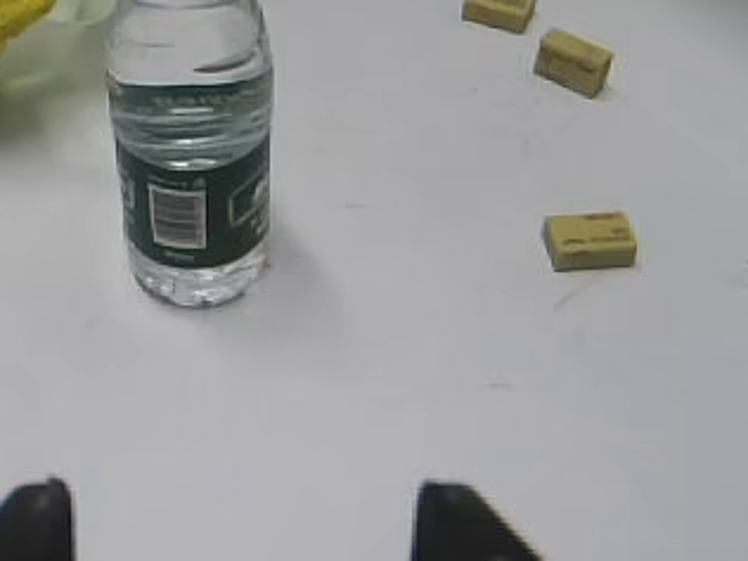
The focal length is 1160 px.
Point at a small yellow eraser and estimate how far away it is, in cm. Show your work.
Location: (595, 237)
Endpoints: (546, 244), (635, 239)
Size in pixels = √((635 − 546)² + (244 − 239)²) = 89 px
True size ≈ 3.6 cm
Distance = focal length × true size / size in pixels = 1160 × 3.6 / 89 = 46.9 cm
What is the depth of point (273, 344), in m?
0.452
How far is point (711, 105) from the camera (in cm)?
54.1
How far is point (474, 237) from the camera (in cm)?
48.8
